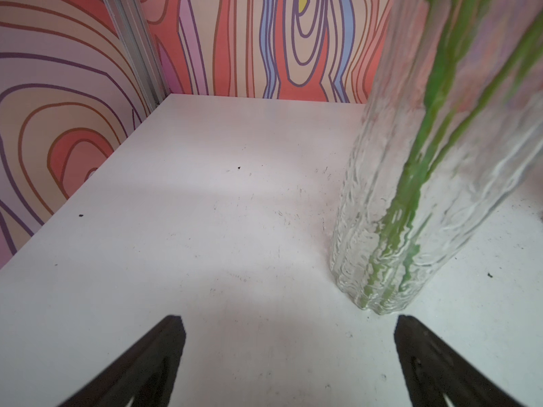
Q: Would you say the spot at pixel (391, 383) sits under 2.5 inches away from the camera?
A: No.
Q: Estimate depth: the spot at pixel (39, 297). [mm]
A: Maybe 191 millimetres.
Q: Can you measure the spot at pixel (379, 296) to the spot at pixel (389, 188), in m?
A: My estimate is 0.085 metres.
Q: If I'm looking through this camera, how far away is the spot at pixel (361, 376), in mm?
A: Depth: 142 millimetres.
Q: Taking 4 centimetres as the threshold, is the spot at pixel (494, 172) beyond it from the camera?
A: Yes.
